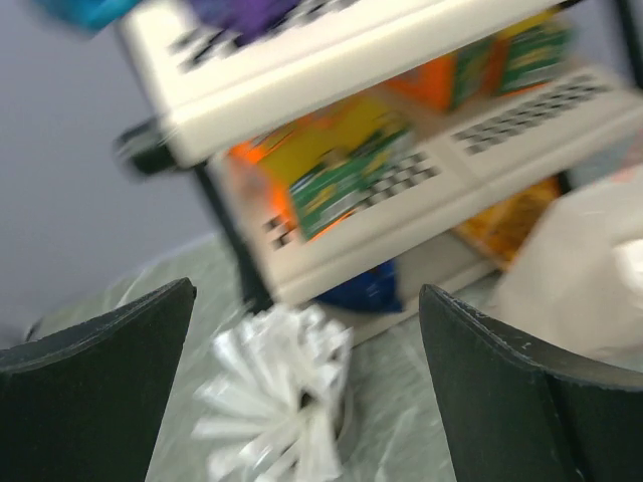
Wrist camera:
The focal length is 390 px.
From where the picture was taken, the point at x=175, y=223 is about 24.8 inches away.
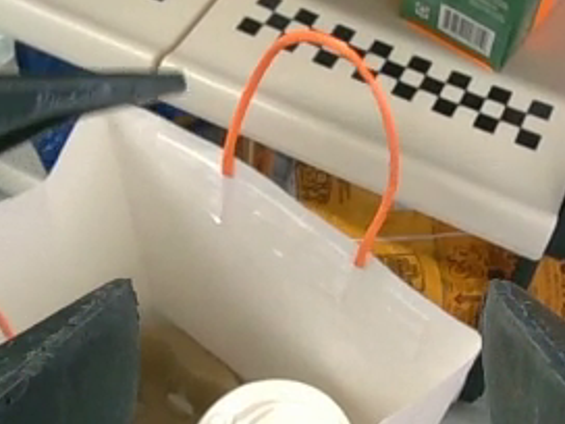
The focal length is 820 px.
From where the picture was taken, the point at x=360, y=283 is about 14.1 inches away.
